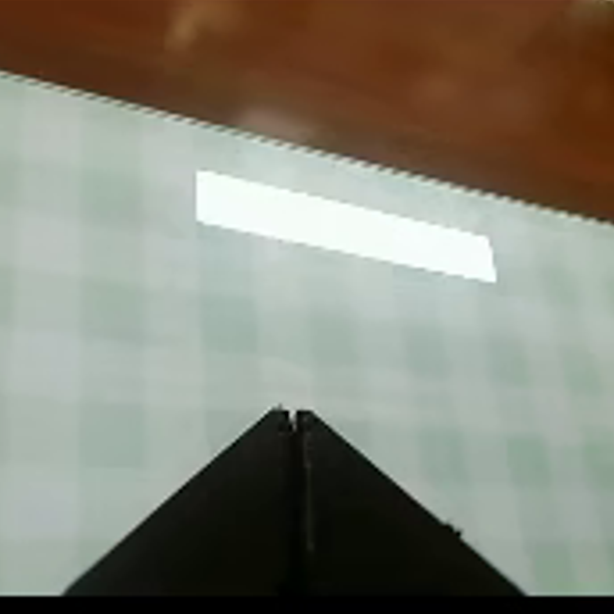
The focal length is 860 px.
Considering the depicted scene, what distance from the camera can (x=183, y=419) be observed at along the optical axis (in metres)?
0.505

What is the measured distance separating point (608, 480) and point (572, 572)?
8.9 cm

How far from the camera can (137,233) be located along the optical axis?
21.32 inches

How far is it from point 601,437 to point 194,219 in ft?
1.173

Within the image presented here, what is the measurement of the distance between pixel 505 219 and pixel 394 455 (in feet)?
0.839

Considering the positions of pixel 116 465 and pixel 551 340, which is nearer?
pixel 116 465

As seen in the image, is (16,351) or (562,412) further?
(562,412)

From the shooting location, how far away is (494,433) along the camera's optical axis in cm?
61.6

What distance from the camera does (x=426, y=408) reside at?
59.6 cm

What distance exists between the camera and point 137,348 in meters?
0.510

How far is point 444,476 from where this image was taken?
578mm

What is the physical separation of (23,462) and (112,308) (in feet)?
0.350

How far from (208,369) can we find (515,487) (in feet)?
0.783

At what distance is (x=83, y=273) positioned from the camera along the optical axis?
512 millimetres

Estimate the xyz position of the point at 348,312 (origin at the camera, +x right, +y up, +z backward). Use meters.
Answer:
(0.029, -0.004, -0.598)

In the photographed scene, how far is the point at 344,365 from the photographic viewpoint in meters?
0.578

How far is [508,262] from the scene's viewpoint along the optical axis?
2.300ft

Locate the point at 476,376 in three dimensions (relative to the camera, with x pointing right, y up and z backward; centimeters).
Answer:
(12.5, -5.1, -63.2)

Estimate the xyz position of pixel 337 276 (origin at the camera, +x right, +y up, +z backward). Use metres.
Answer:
(0.021, 0.021, -0.606)

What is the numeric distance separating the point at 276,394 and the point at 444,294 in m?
0.176
